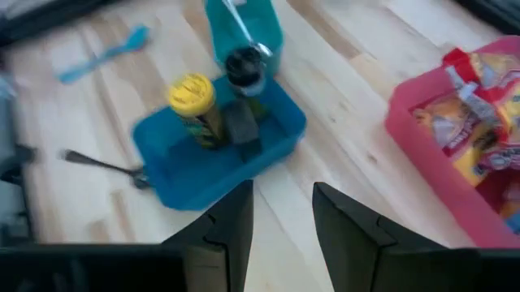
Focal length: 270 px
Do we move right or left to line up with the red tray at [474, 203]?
right
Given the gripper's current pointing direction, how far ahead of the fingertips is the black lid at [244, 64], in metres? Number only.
0.212
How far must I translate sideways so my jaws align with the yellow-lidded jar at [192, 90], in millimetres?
left by 83
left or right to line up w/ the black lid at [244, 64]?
left
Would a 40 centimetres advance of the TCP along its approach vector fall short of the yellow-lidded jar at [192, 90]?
No
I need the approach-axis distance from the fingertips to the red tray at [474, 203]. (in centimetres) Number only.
12.9
